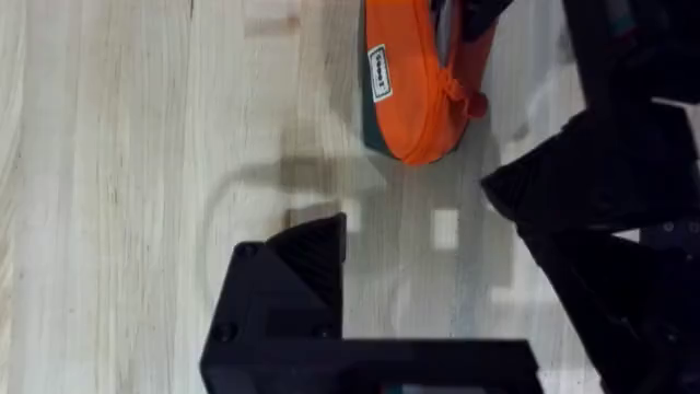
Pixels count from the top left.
depth to the point at (574, 87) = 32.8 cm
range the point at (183, 24) to the point at (81, 213) = 17.9 cm
distance from the point at (216, 209) to the point at (574, 87) = 31.3 cm
measured depth of the point at (123, 55) = 33.2 cm
